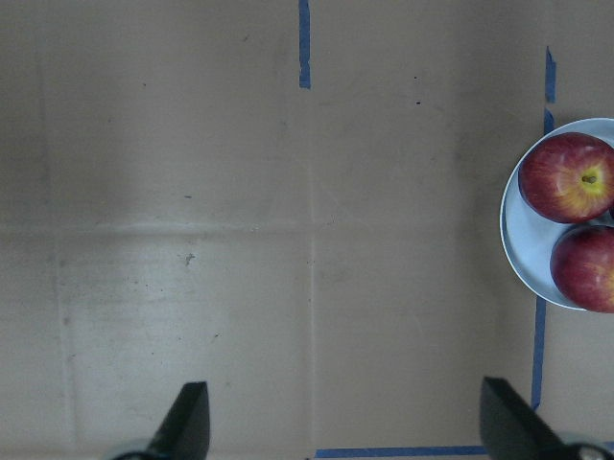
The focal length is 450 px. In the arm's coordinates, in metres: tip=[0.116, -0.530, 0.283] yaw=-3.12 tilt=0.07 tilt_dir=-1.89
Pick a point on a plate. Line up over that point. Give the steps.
Plate: pixel (530, 235)
Going straight down, the gripper lands at: (317, 278)
Offset right in the picture ≈ 0.206 m
Offset up in the picture ≈ 0.040 m
Picture right, in the arm's axes = (cos(yaw), sin(yaw)) = (cos(-3.12), sin(-3.12)) = (-1.000, -0.022)
Picture up, in the arm's axes = (-sin(yaw), cos(yaw)) = (0.022, -1.000)
Move = offset right * picture right + offset up * picture up = 0.206 * (-1.000, -0.022) + 0.040 * (0.022, -1.000) = (-0.205, -0.045) m
Target = tip + move = (0.116, -0.530) + (-0.205, -0.045) = (-0.089, -0.575) m
Length of the move = sqrt((-0.205)^2 + (-0.045)^2) = 0.210 m
Already lined up (within 0.02 m)? 0.210 >= 0.02, so no
